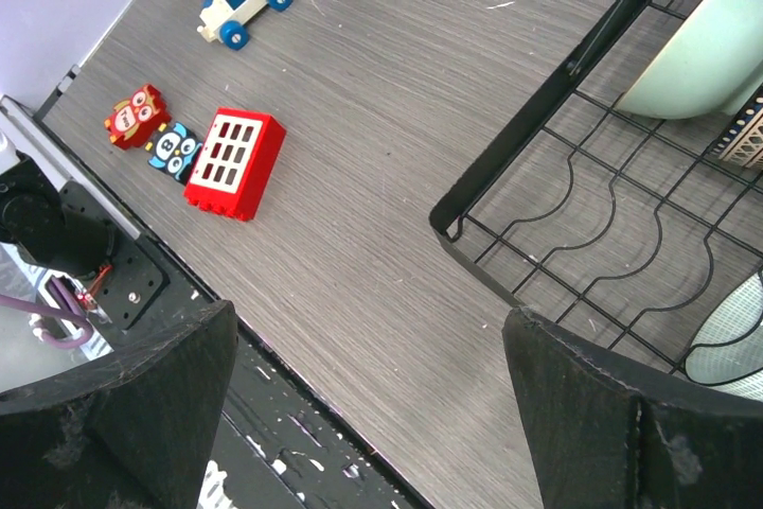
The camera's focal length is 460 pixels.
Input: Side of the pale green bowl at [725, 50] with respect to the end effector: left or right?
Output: Going by the photo, right.
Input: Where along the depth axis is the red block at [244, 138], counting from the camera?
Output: Roughly 0.43 meters.
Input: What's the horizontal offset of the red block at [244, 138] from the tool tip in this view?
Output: It comes to 0.12 meters to the left.
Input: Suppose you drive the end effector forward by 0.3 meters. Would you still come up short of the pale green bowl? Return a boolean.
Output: false
